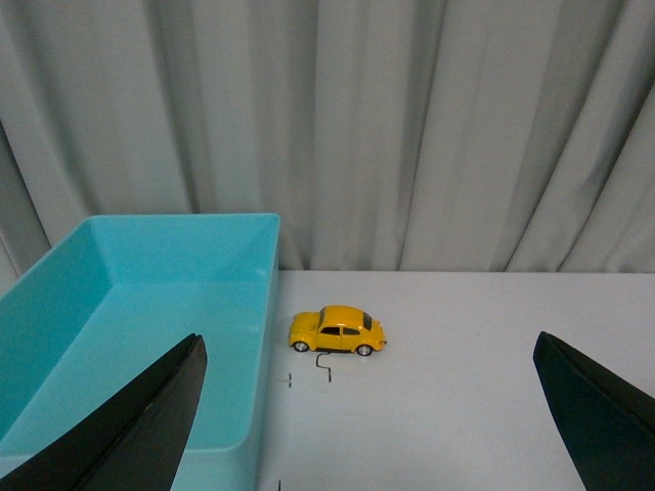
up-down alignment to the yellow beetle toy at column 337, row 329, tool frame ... down 221 millimeters
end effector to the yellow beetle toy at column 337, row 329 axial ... 258 millimeters
